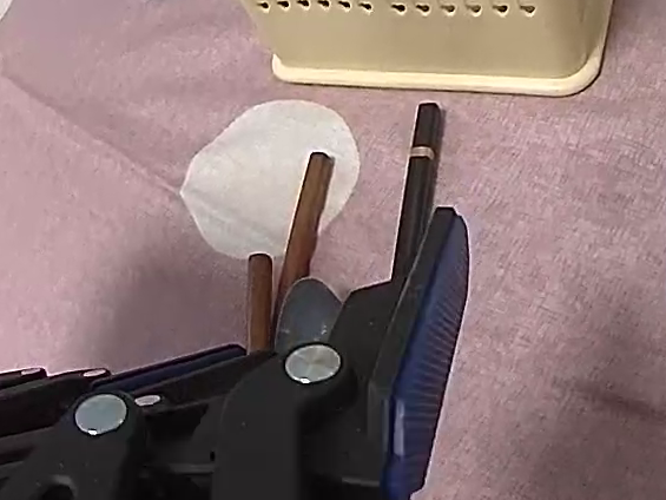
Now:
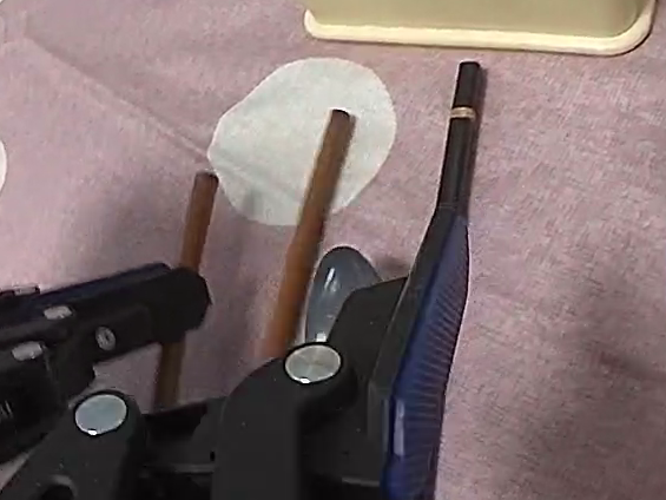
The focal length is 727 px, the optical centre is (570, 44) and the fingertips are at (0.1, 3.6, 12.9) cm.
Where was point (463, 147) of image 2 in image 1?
[422, 184]
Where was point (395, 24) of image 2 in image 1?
[357, 67]
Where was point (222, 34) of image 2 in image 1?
[193, 77]
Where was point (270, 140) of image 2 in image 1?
[240, 181]
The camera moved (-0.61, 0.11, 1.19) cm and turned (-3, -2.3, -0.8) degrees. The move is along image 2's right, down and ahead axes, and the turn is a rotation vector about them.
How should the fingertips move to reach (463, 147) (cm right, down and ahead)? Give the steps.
In image 1: (422, 184)
Lens distortion: too large to triangulate
Depth ≈ 21.7 cm
Right of the camera = (x - centre x) · depth / focal length = (463 - 570) · 21.7 / 727 = -3.2 cm
Down from the camera = (y - centre y) · depth / focal length = (147 - 44) · 21.7 / 727 = 3.1 cm
From the fingertips = (right, down, depth) - fingertips = (-3.2, 3.1, 21.7) - (0.1, 3.6, 12.9) = (-3.3, -0.5, 8.8) cm
Would the fingertips close on that exact spot? no
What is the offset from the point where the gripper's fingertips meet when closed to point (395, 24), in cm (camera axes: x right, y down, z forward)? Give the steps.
In image 1: (357, 67)
Lens distortion: small
Without the rotation = (357, 67) rotated by (3, 2.3, 0.8) degrees = (388, 26)
Shift in x = 388 - 395 = -7 px, too small to triangulate
Depth ≈ 25.6 cm
Right of the camera = (x - centre x) · depth / focal length = (395 - 570) · 25.6 / 727 = -6.2 cm
Down from the camera = (y - centre y) · depth / focal length = (24 - 44) · 25.6 / 727 = -0.7 cm
From the fingertips = (right, down, depth) - fingertips = (-6.2, -0.7, 25.6) - (0.1, 3.6, 12.9) = (-6.3, -4.3, 12.7) cm
Would the fingertips close on that exact spot? no
